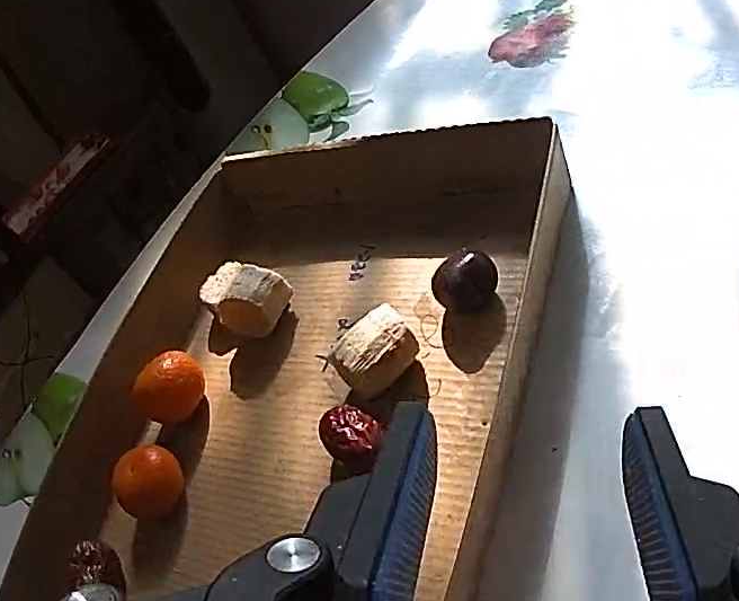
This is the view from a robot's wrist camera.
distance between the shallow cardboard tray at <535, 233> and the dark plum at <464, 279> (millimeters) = 38
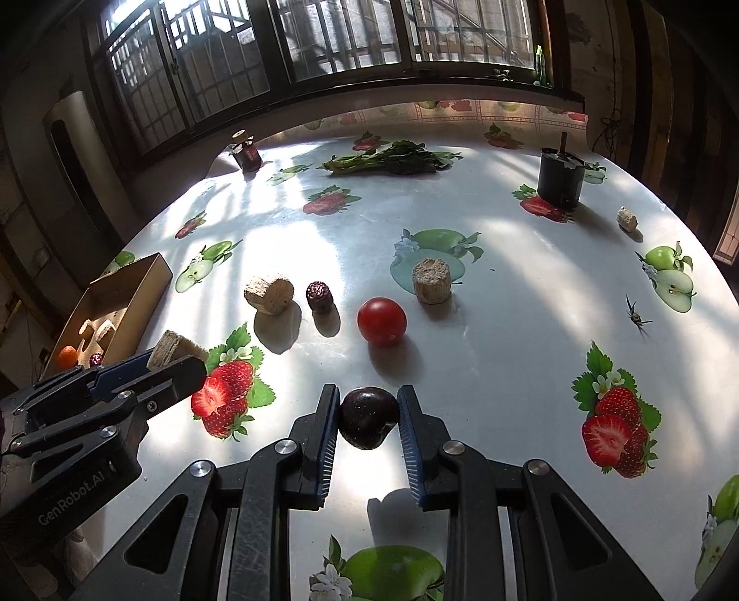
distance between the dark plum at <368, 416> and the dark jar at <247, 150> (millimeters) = 657
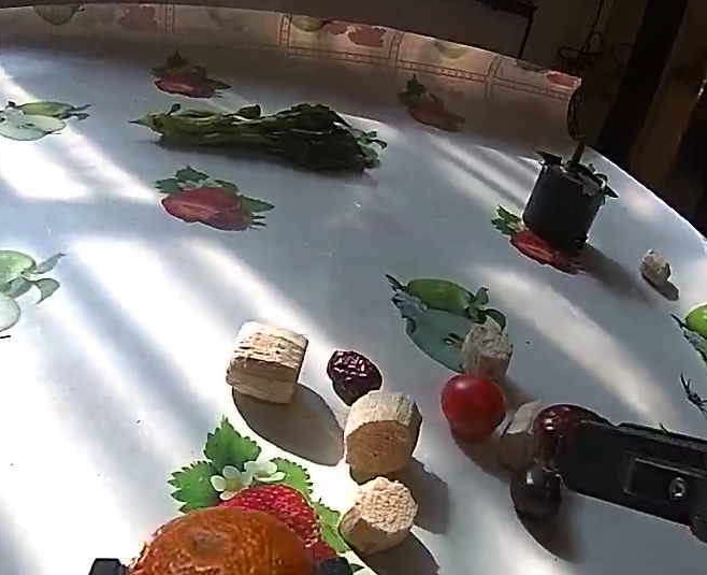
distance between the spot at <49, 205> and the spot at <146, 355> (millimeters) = 153
